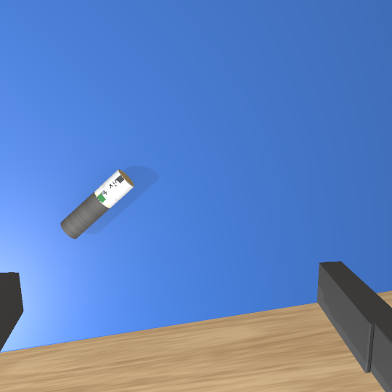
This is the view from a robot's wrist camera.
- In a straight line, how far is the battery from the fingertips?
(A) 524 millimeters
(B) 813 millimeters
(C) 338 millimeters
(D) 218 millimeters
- D
